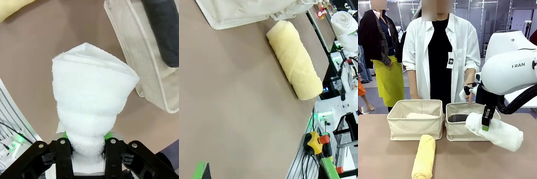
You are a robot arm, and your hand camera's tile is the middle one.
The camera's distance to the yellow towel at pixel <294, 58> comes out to 48.9 cm.
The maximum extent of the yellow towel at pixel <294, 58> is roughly 21.8 cm.
